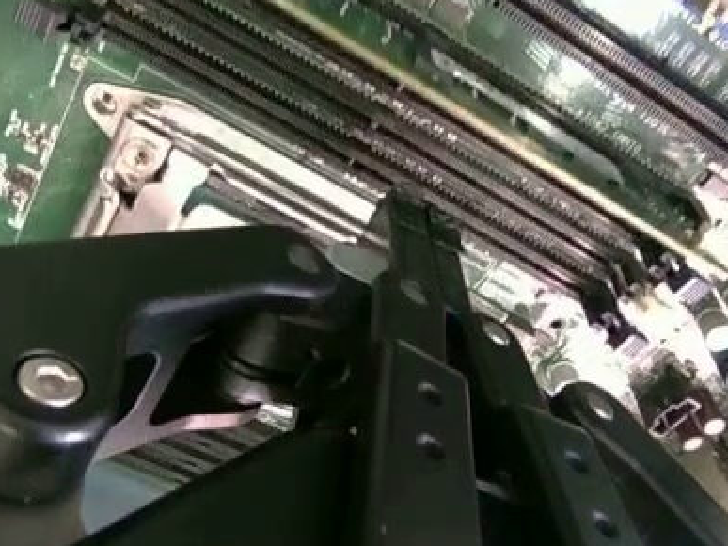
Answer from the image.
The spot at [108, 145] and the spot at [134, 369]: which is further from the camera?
The spot at [108, 145] is more distant.

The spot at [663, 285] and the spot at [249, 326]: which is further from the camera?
The spot at [663, 285] is more distant.

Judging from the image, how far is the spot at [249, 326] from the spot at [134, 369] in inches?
It comes to 0.7 inches.

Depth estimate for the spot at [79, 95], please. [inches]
Depth: 6.6 inches.

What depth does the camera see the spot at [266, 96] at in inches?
The spot at [266, 96] sits about 6.4 inches away.

